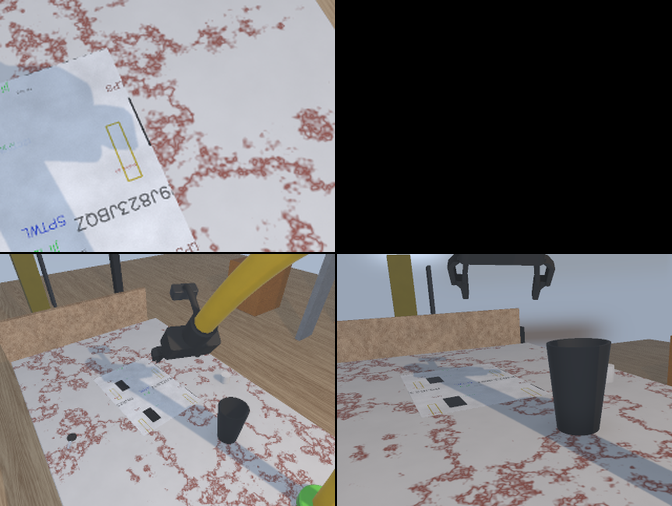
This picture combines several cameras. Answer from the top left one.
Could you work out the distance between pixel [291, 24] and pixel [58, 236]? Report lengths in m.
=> It's about 0.296 m.
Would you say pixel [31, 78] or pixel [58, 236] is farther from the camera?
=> Pixel [31, 78] is farther.
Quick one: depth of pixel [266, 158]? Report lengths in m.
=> About 0.364 m from the camera.
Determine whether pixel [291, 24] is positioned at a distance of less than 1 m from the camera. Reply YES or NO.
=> YES
